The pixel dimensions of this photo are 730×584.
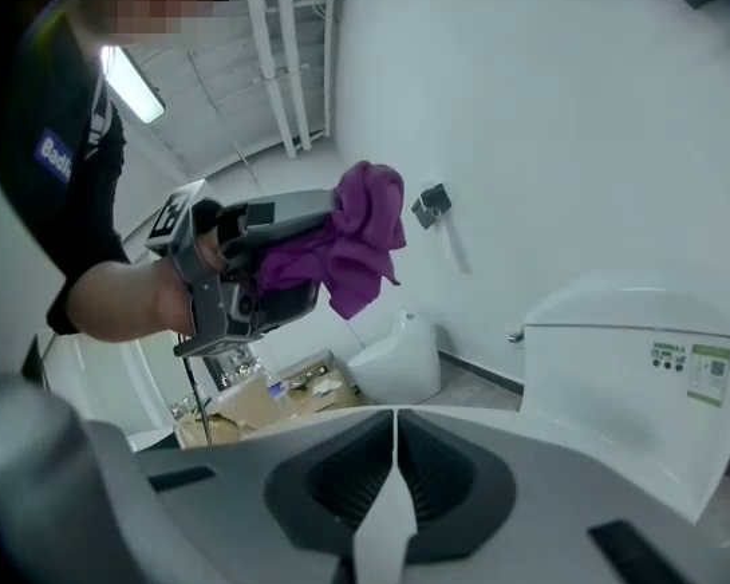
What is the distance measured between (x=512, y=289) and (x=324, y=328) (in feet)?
4.924

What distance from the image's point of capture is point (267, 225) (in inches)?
5.76

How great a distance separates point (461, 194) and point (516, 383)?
92.9cm

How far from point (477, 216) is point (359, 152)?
4.139 ft

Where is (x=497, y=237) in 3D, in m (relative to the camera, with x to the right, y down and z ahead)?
(0.471, -0.207, 0.630)

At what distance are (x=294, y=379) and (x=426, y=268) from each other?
110.0cm

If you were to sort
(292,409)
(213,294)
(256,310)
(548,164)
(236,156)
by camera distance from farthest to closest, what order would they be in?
(236,156) → (292,409) → (548,164) → (256,310) → (213,294)

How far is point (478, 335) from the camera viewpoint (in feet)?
3.165

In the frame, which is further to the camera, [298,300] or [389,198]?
[298,300]

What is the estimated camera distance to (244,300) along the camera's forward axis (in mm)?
160

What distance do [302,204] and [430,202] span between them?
2.654 feet

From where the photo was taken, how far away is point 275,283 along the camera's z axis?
17.5 cm

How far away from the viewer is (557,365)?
9.47 inches

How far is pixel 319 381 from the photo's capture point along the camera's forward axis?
114.6 centimetres

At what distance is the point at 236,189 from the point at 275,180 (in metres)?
0.442

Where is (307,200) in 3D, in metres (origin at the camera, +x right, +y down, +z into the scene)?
(-0.047, -0.073, 0.155)

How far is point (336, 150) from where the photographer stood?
200.4 centimetres

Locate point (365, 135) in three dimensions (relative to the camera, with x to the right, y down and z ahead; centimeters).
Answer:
(-2.9, -112.1, 128.3)

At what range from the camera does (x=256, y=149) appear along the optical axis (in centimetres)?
182.0

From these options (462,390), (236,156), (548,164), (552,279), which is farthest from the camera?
(236,156)

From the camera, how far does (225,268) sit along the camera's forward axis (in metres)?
0.161

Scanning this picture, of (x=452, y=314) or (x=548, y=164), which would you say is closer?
(x=548, y=164)

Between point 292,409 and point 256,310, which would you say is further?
point 292,409
